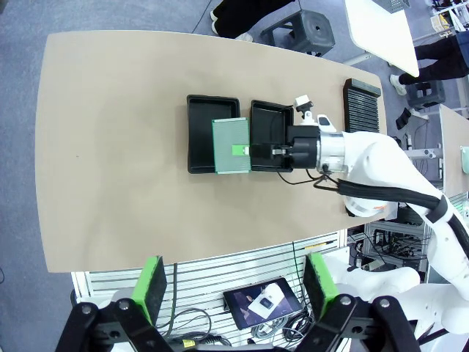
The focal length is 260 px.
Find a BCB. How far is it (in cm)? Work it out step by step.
Position in the image: (231, 145)
Opposite edges: (230, 118), (233, 173)
Apparent span = sqrt((233 - 230)^2 + (173 - 118)^2) = 55 px
Physical span ≈ 11.8 cm
Depth = focal length * physical span / apparent span = 260 * 11.8 / 55 = 55.8 cm
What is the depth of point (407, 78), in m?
2.240
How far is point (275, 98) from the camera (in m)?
0.737
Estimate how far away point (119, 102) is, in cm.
56.6
